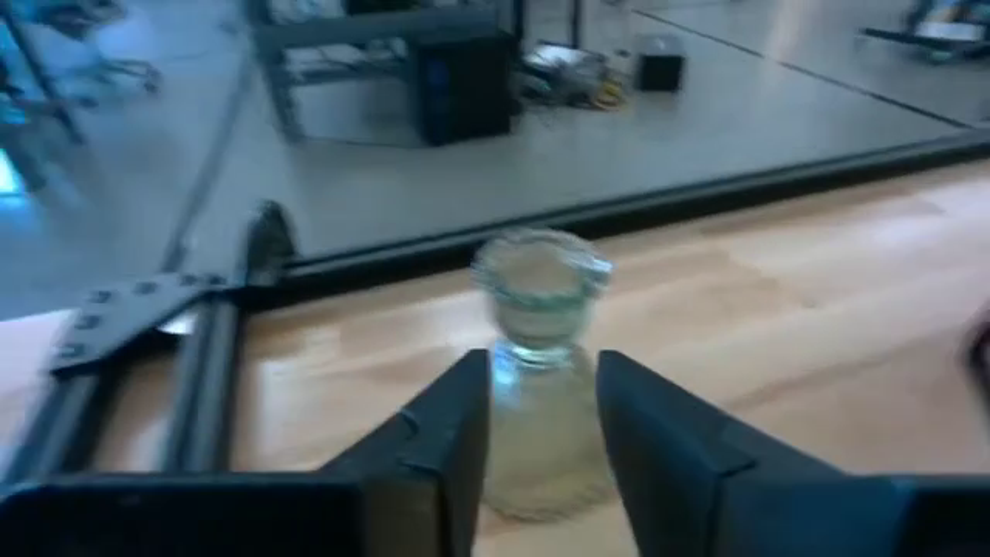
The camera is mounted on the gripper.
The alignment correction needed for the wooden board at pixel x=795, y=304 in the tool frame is 14.7 cm right and 4.6 cm down.
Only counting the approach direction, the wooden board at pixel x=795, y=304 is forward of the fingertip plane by 15.0 cm.
